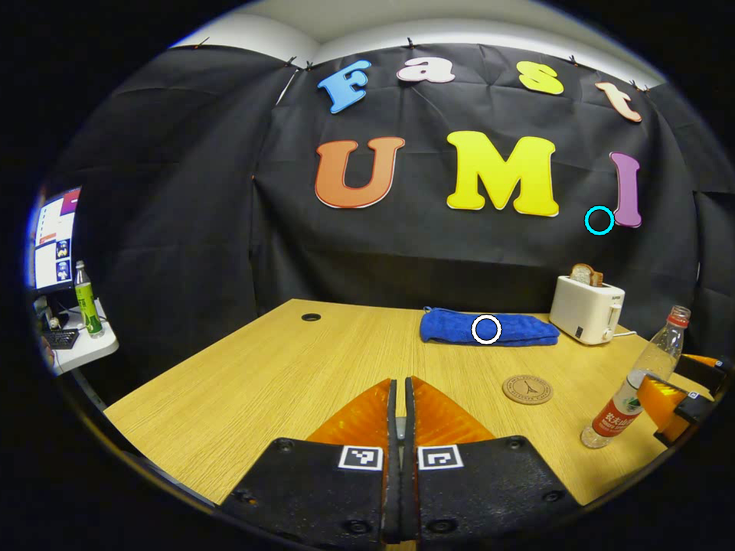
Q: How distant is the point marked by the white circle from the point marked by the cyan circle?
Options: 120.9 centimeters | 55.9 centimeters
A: 55.9 centimeters
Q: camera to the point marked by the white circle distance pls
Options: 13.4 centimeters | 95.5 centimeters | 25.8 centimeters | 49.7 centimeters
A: 49.7 centimeters
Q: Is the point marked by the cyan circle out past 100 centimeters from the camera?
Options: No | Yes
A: No
